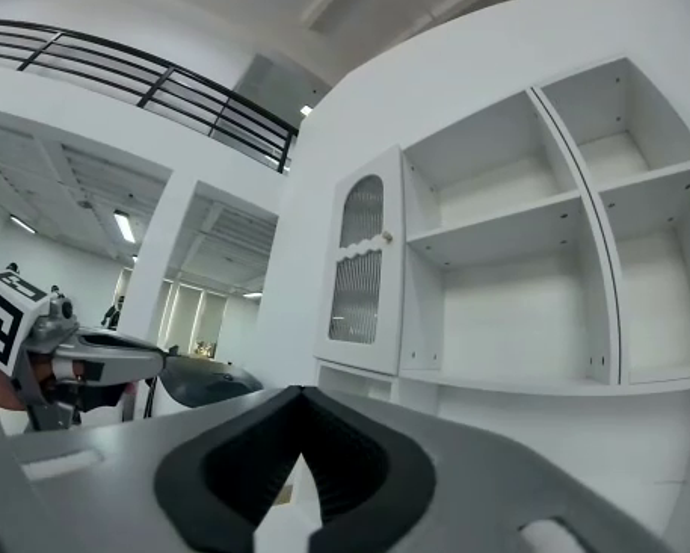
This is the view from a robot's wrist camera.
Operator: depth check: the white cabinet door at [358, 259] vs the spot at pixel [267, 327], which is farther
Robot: spot at pixel [267, 327]
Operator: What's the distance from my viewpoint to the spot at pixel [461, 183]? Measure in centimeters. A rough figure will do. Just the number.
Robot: 74
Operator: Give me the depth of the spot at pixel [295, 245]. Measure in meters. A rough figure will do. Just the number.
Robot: 1.50
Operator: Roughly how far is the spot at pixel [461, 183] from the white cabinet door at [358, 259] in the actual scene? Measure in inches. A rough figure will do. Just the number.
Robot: 18
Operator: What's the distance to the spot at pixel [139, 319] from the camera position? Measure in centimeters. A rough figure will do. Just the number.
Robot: 107
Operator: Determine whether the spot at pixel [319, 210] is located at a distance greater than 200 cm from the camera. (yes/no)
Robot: no
